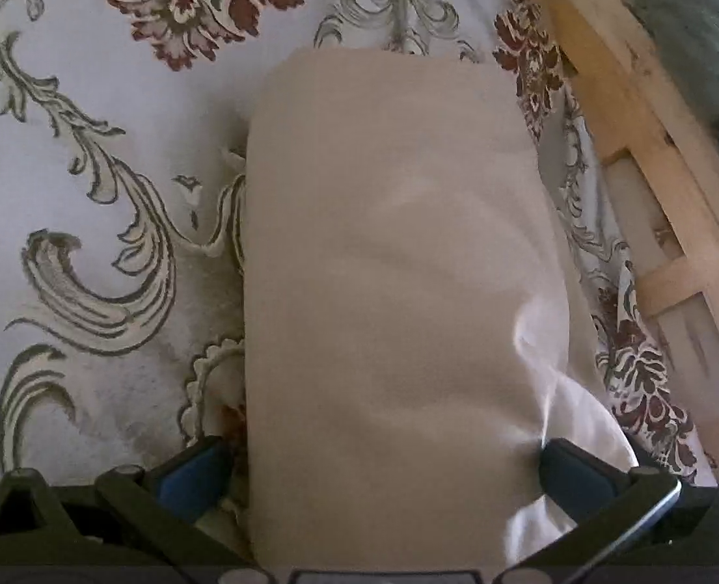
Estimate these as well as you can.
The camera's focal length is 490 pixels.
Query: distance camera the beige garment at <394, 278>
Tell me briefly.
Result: Roughly 15.1 centimetres.
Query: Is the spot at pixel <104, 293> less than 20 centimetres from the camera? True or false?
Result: true
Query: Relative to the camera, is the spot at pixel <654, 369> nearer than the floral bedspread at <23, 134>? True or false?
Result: false
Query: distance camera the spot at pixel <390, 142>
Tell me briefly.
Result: Roughly 18.1 centimetres.
